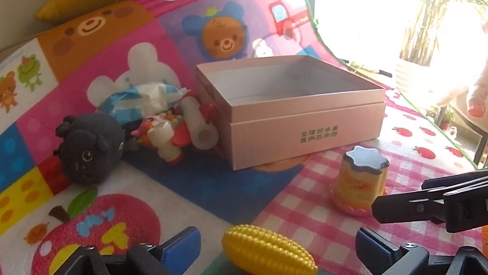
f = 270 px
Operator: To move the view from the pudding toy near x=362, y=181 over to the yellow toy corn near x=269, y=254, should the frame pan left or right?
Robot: Left.
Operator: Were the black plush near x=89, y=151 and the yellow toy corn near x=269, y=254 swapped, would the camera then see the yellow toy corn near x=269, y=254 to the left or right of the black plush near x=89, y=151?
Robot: Left.
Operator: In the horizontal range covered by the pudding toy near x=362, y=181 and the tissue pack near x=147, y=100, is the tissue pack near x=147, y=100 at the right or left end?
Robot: Left.
